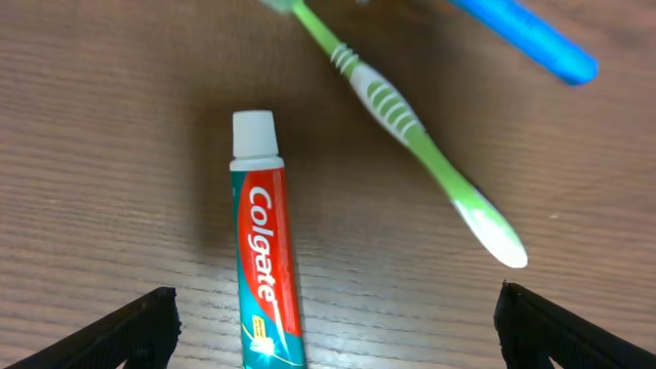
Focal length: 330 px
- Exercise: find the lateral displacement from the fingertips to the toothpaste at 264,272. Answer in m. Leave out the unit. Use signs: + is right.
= -0.025
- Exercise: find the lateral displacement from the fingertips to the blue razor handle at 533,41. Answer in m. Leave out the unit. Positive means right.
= 0.089
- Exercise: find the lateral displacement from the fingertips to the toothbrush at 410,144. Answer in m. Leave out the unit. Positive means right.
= 0.035
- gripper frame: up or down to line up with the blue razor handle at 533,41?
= up
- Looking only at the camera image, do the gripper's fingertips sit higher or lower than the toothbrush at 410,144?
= Lower.
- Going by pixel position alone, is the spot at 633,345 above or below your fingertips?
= Below.
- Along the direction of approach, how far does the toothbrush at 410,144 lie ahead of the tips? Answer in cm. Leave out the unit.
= 6.8
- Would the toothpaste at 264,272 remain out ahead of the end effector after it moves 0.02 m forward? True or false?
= True.
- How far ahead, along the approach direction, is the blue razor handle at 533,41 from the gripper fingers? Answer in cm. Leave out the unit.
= 8.6
